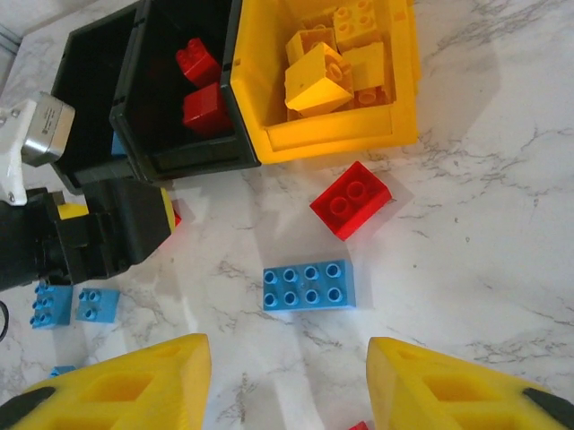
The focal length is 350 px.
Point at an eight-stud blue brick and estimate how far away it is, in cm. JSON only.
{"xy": [316, 286], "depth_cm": 24.1}
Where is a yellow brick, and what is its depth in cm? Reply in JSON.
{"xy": [355, 21], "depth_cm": 26.8}
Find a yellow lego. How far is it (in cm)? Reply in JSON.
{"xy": [319, 80], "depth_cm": 23.7}
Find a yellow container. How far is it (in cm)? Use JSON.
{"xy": [270, 22], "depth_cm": 29.0}
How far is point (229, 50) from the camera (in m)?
0.26
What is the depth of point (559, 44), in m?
0.24
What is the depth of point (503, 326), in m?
0.20
